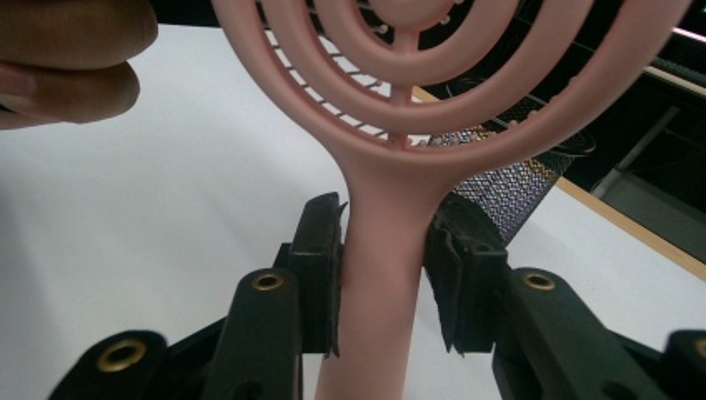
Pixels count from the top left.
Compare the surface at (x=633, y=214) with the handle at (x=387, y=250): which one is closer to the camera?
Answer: The handle at (x=387, y=250) is nearer the lens.
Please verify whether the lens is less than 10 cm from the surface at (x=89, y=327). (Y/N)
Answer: N.
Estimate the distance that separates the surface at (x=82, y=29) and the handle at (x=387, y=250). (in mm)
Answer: ~95 mm
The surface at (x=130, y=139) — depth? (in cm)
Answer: 24.2 cm from the camera.
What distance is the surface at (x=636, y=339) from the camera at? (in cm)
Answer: It's 23.5 cm away.
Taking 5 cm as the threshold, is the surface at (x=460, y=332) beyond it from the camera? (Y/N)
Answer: Y.
